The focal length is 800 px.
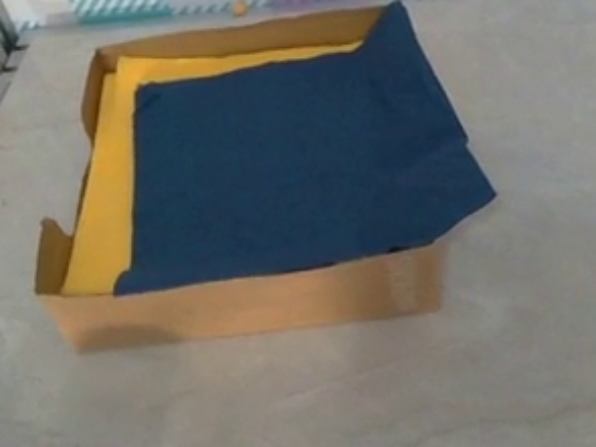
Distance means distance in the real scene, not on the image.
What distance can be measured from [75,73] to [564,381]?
434 mm

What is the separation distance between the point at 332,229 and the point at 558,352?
13.3 centimetres

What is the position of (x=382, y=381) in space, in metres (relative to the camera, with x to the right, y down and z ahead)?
(0.043, 0.079, 0.407)

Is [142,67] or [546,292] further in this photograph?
[142,67]

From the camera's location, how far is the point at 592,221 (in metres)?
0.449

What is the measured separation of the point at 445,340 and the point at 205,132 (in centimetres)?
19.9

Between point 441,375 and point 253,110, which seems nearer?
point 441,375

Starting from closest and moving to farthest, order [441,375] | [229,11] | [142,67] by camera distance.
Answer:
[441,375] → [142,67] → [229,11]

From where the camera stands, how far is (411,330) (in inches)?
16.69

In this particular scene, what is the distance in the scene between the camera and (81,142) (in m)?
0.570

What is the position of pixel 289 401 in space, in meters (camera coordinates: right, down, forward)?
(-0.004, 0.090, 0.410)

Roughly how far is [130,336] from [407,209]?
16.5cm

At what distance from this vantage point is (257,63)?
0.536m

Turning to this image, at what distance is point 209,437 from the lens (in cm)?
40.4

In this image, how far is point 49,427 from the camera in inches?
16.68

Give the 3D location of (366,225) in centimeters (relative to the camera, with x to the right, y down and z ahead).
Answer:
(3.7, 0.1, 42.7)

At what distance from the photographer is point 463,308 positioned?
0.427 m

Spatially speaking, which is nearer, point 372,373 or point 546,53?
point 372,373

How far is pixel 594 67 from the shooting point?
52.8 cm

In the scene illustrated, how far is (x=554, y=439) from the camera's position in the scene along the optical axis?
1.223 ft

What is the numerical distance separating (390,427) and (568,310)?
112 millimetres

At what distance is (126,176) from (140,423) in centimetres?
15.5

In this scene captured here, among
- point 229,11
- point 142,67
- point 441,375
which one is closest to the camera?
point 441,375
